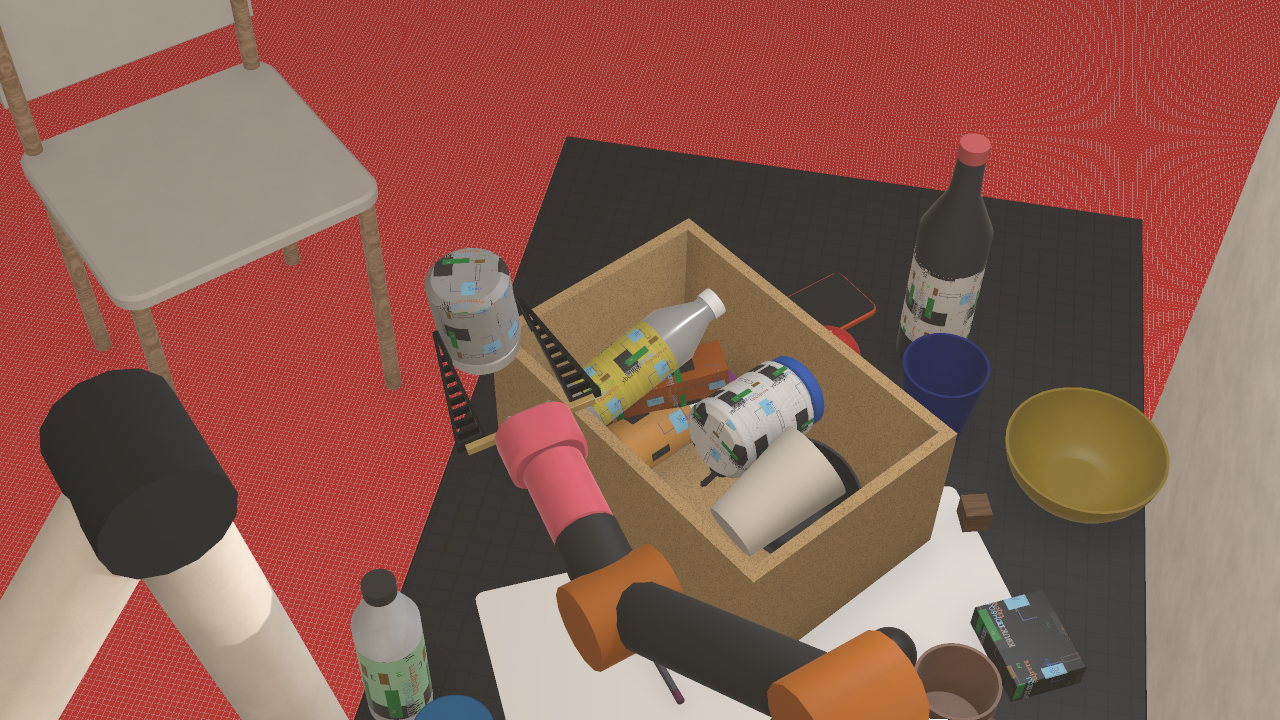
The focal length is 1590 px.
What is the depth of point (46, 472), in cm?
266.5
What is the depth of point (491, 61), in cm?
342.3
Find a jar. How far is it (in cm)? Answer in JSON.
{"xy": [474, 309], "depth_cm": 131.3}
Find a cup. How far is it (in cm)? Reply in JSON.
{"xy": [777, 492], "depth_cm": 144.2}
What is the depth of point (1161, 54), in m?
3.47
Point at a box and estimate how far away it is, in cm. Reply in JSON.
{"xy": [1028, 645], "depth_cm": 149.4}
